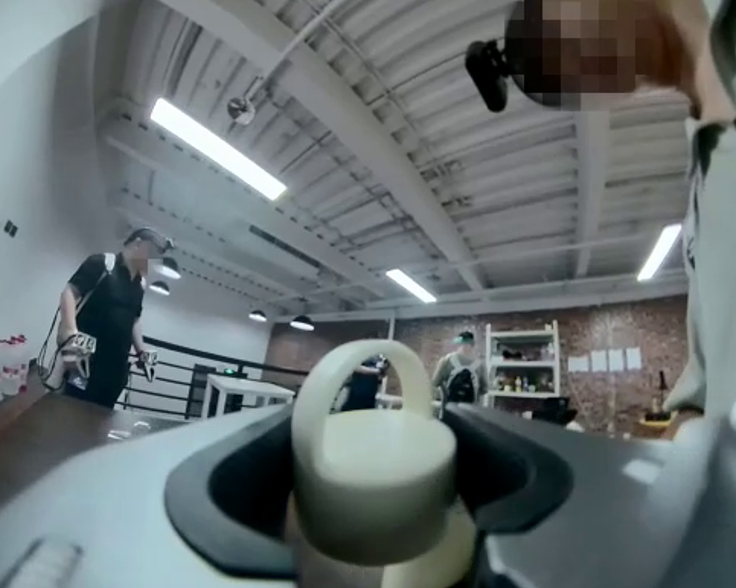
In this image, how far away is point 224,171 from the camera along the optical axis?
2.216 m

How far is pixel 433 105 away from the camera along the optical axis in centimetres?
139.3

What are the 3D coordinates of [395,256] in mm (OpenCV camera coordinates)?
(436, -597, 3609)

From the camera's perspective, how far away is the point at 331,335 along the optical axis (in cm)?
562.6

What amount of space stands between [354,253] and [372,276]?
0.672 meters

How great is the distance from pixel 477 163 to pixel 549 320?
2.804 metres

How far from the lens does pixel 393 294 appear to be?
15.288 ft

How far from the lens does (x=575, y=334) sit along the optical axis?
9.121 ft

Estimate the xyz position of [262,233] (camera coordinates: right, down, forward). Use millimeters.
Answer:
(-1481, -857, 3027)

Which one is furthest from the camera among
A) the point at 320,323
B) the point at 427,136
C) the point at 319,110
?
the point at 320,323

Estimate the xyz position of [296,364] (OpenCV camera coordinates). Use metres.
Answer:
(-1.890, 1.870, 5.746)

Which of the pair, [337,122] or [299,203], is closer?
[337,122]

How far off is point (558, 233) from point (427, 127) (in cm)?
215.9

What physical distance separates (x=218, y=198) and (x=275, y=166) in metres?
0.786

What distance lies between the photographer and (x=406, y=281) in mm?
2999

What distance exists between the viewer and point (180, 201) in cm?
278.0

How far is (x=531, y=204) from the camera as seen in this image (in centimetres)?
209.0

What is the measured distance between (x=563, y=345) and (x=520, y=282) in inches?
50.14

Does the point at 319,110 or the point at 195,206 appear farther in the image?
the point at 195,206

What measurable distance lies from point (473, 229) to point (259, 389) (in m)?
3.076

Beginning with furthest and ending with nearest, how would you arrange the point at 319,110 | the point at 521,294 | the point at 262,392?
the point at 521,294 → the point at 262,392 → the point at 319,110

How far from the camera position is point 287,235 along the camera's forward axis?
9.688 ft

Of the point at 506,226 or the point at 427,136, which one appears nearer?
the point at 427,136
